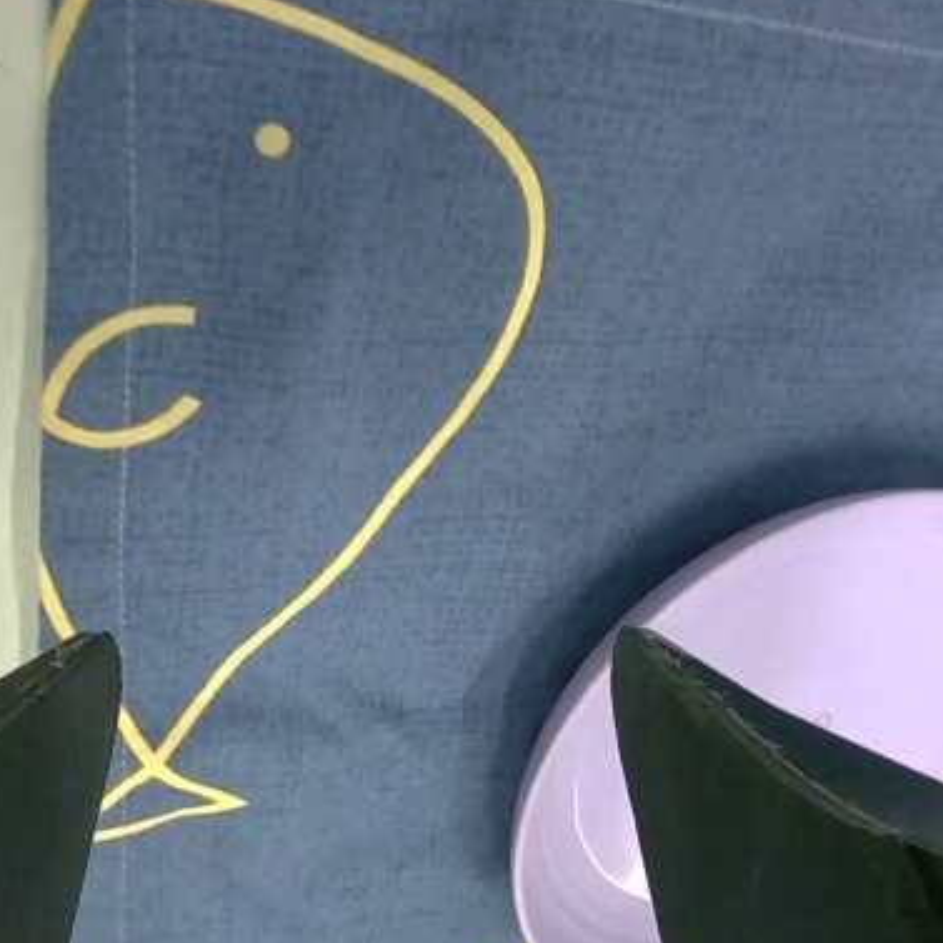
Does the TCP fall short of the plate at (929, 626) after 0.2 meters along its heading?
a) Yes
b) No
Answer:
b)
what's the side-to-side gap from the fingers to the plate
a) 0.176 meters left
b) 0.176 meters right
Answer:
b)
